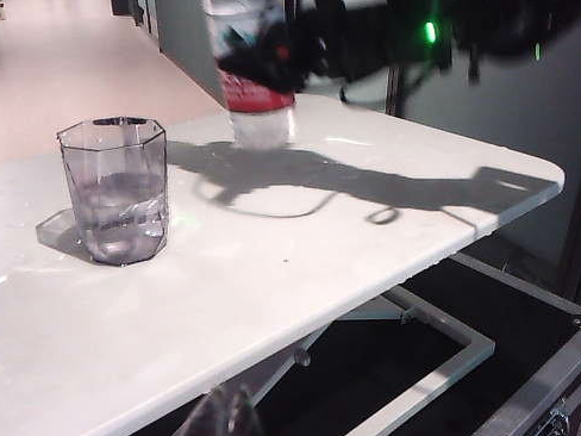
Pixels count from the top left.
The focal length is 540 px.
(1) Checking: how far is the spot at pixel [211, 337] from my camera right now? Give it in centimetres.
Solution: 36.9 centimetres or so.
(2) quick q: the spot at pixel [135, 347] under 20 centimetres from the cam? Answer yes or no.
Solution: no
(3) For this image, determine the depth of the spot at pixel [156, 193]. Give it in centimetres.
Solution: Close to 43.6 centimetres.
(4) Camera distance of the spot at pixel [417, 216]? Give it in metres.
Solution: I'd estimate 0.519 metres.
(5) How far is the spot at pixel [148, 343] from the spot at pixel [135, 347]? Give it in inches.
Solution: About 0.3 inches, straight-line.
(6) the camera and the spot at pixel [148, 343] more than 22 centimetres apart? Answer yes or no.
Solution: yes
